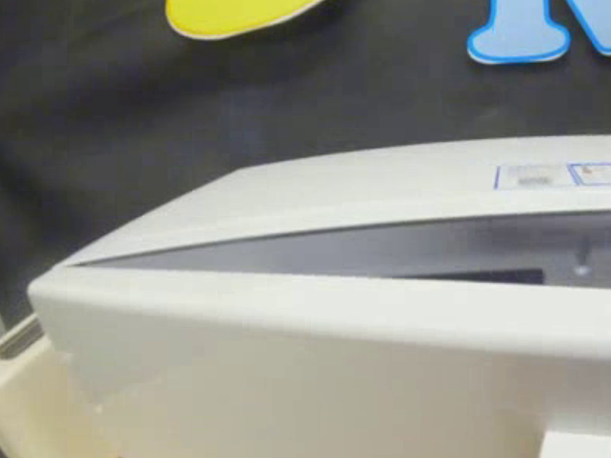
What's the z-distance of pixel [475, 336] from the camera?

122 millimeters

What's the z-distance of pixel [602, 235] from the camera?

189 millimeters

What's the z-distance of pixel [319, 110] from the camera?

616 millimeters

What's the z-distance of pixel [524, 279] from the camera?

211 millimeters

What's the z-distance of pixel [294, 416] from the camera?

172 millimeters

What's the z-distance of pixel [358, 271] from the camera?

240 millimeters

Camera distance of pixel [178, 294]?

193 millimeters

